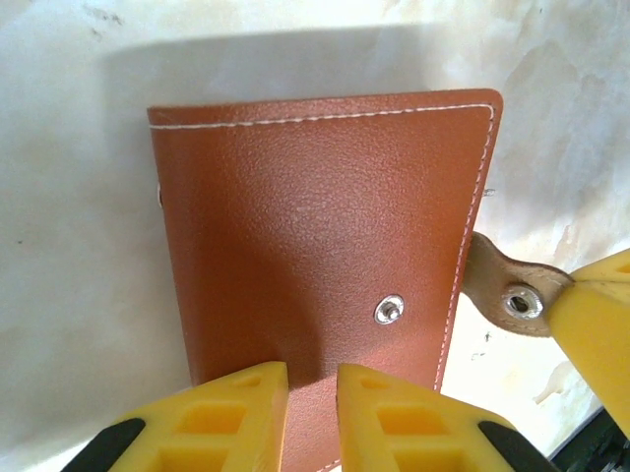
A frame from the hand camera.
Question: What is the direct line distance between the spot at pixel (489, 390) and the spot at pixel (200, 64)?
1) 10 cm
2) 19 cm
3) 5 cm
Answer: 2) 19 cm

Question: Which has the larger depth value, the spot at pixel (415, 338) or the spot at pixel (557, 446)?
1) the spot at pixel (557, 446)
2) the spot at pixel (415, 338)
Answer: 1) the spot at pixel (557, 446)

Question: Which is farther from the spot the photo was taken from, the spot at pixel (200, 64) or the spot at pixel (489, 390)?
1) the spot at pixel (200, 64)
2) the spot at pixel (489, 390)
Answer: 2) the spot at pixel (489, 390)

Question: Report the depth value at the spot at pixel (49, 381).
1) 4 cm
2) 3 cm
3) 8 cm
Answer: 3) 8 cm

